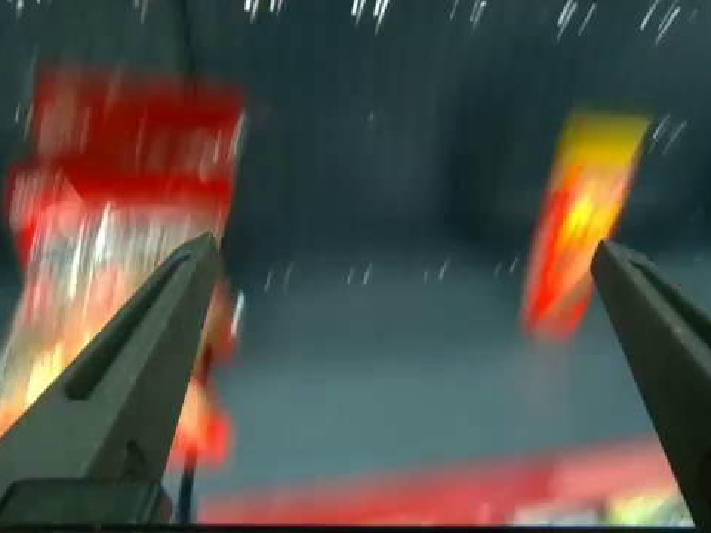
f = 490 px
Q1. I need to know: is the spot at (5, 406) nearer the camera than the spot at (25, 98) is?
A1. Yes

Q2. Estimate how far from the lens the spot at (532, 101) is. Tell me briefly.
A2. The spot at (532, 101) sits 21.0 inches from the camera.

Q3. Camera distance of the spot at (314, 313)? Tell me briefly.
A3. Relative to the camera, the spot at (314, 313) sits at a depth of 22.0 inches.

